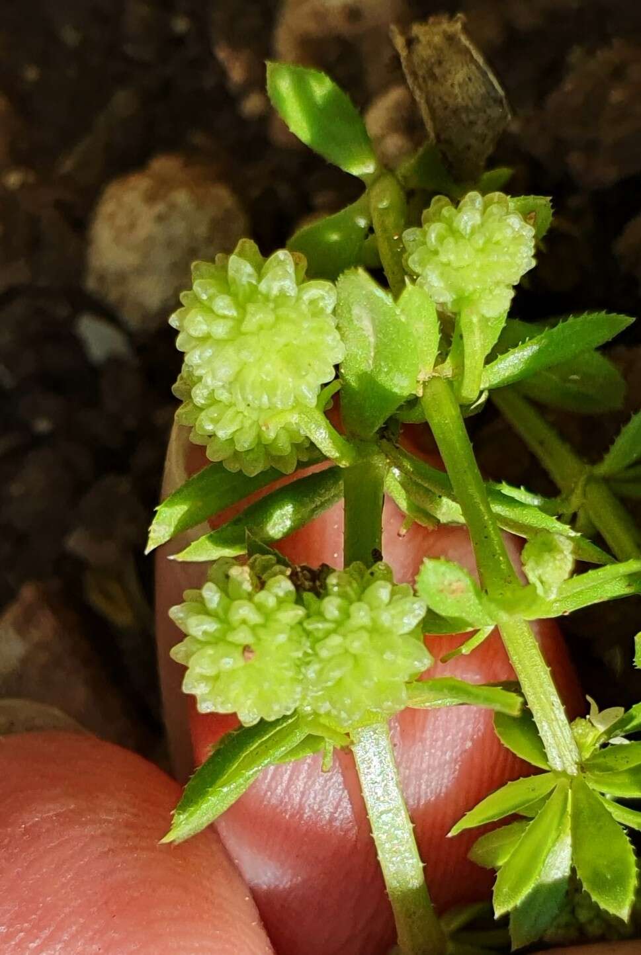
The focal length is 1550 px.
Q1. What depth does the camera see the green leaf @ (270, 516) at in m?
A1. approximately 0.063 metres

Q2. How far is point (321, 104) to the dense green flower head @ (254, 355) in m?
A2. approximately 0.018 metres

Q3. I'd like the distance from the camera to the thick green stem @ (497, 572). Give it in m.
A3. approximately 0.057 metres

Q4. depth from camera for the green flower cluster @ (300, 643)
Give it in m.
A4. approximately 0.054 metres

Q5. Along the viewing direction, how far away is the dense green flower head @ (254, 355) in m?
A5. approximately 0.055 metres

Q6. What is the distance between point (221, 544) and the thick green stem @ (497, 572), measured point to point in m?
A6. approximately 0.012 metres

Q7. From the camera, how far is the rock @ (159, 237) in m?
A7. approximately 0.091 metres

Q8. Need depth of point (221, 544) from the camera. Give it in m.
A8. approximately 0.062 metres

